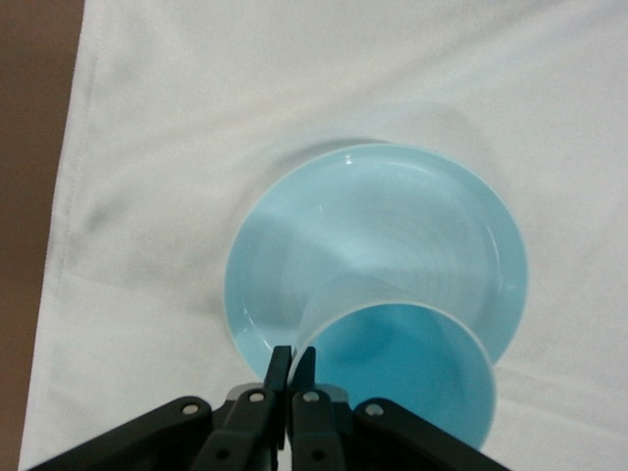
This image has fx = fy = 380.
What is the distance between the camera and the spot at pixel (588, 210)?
Approximately 23.6 cm.
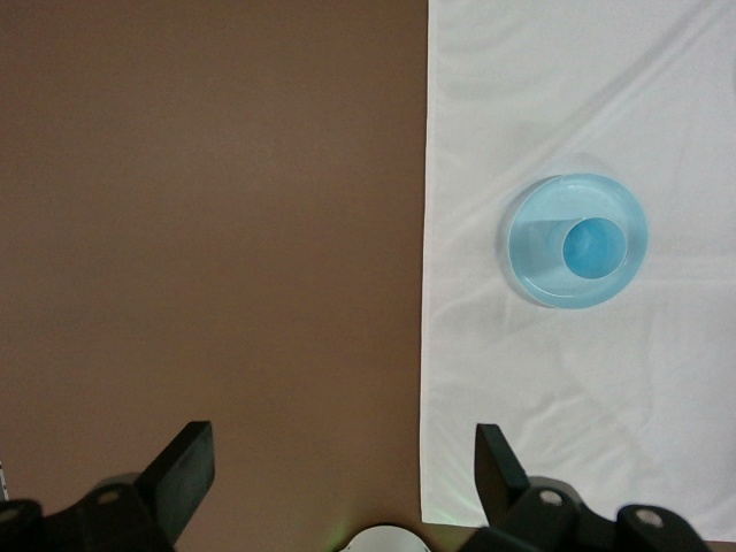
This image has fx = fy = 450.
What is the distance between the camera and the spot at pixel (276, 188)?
Approximately 61.7 cm.
